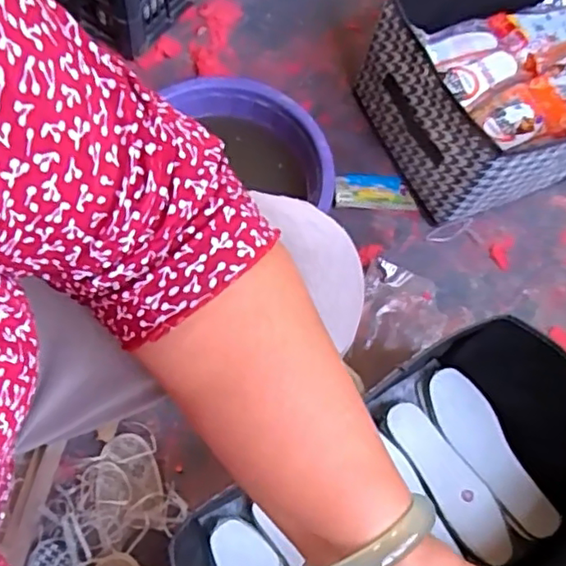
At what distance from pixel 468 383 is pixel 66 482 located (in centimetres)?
53.8

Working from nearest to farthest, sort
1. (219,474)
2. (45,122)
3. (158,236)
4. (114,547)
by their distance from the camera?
1. (45,122)
2. (158,236)
3. (114,547)
4. (219,474)

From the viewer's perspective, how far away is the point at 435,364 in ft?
2.733

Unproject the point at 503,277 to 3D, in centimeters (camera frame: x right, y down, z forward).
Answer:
(32.0, -0.4, 92.6)

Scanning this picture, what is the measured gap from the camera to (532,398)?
752mm

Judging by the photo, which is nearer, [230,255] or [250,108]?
[230,255]

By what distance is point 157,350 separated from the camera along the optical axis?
296 mm

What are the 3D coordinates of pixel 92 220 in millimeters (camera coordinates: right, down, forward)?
(-82, -26, 258)

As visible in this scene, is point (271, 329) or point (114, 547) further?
point (114, 547)

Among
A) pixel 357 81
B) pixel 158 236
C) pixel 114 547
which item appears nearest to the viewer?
pixel 158 236

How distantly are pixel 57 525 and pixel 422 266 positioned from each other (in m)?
0.609

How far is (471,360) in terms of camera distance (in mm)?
791

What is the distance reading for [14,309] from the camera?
275mm

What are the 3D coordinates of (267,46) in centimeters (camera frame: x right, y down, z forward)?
(-3.1, -39.3, 106.4)

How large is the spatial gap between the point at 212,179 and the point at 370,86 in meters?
0.730

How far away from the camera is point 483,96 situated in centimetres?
96.3

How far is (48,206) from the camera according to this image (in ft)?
0.780

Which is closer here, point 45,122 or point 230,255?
point 45,122

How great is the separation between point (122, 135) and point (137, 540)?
1.949 feet

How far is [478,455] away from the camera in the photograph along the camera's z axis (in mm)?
794

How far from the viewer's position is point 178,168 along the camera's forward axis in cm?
28.2

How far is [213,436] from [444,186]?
0.680 m

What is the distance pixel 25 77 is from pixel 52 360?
233mm
